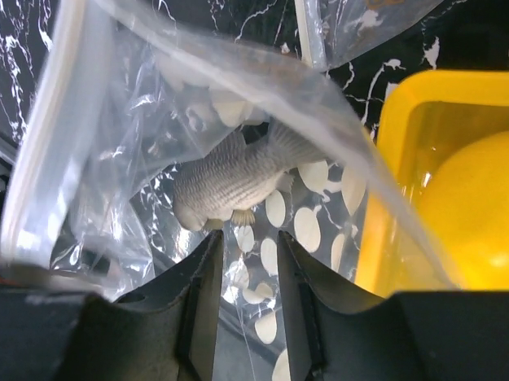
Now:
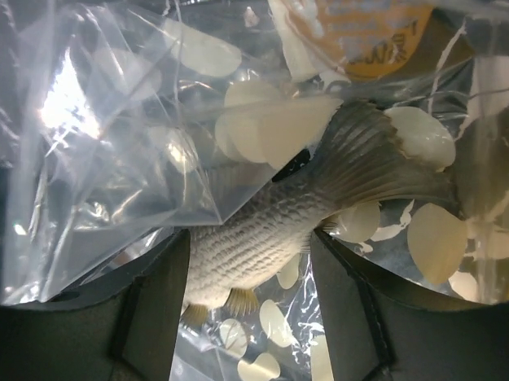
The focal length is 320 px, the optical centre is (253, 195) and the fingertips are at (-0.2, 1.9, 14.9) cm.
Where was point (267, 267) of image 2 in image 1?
[254, 198]
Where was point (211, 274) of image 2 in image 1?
[217, 201]
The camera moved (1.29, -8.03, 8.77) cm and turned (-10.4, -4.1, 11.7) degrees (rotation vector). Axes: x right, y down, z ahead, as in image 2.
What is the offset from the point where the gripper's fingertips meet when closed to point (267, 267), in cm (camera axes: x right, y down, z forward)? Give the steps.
Match in image 1: (254, 198)
Lens distortion: small
With the camera's turn undone = (254, 198) rotated by (10.4, 4.1, -11.7) degrees = (272, 137)
Parallax in y = 137 - 267 = -130 px
Pixels from centre = 137 - 195 = -58 px
Depth = (focal length * move down - pixels from centre * move ahead) / parallax = (320 * (-8.03) - (-58) * 8.77) / (-130) = (-2569.6 - (-508.66)) / (-130) = -2060.94 / (-130) = 15.9 cm
Right of the camera = (x - centre x) * depth / focal length = (267 - 253) * 15.9 / 320 = 0.7 cm
Down from the camera = (y - centre y) * depth / focal length = (267 - 195) * 15.9 / 320 = 3.6 cm
Offset = (right, down, depth) - fingertips = (0.7, 3.6, 15.9) - (-0.2, 1.9, 14.9) = (0.9, 1.7, 1.0) cm
Between the fingers? maybe
